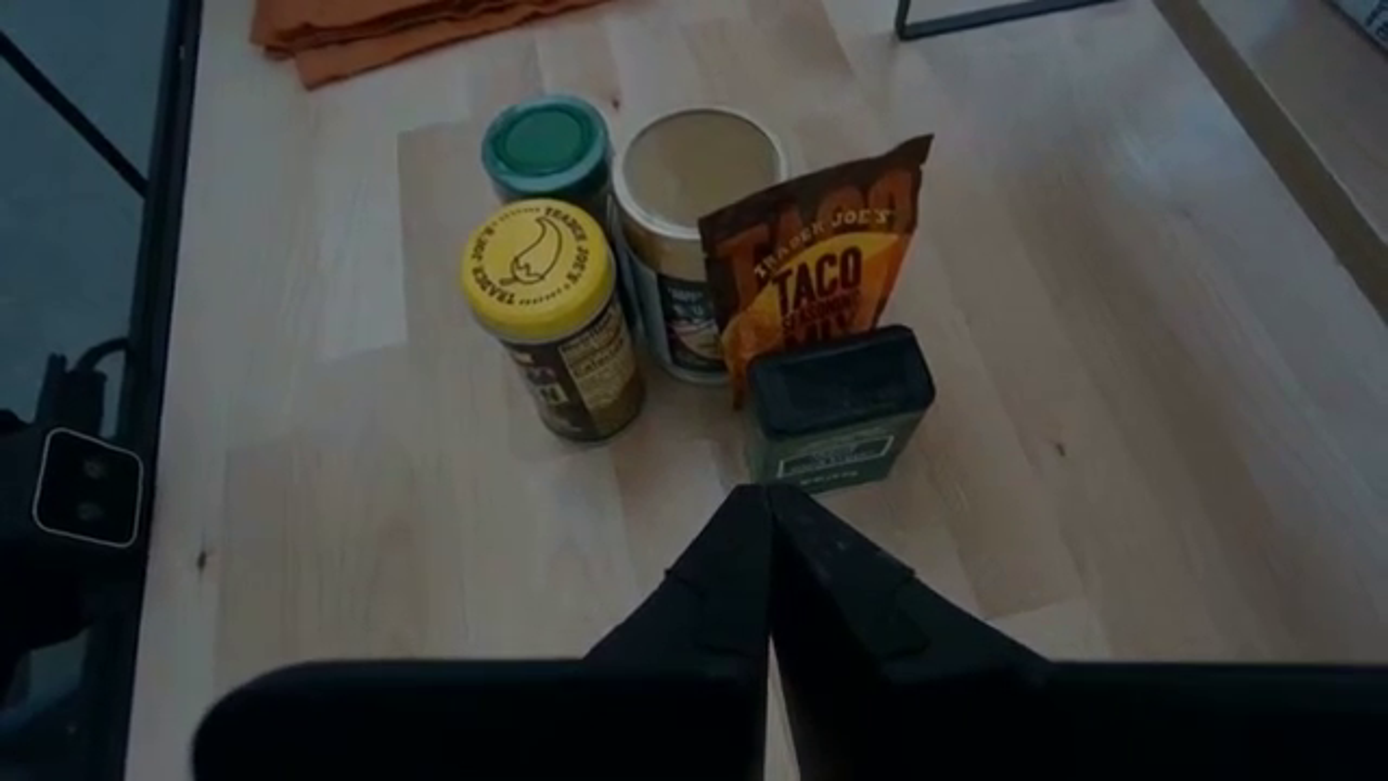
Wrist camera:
If you extend the line from the taco packet at 807,246 through the yellow-lidded jar at 536,259 beyond the yellow-lidded jar at 536,259, does it keep heading right or left horizontally? left
Asked to hand over the left-hand one of the two as seen in the picture, which would you give, the taco packet at 807,246 or the yellow-lidded jar at 536,259? the yellow-lidded jar
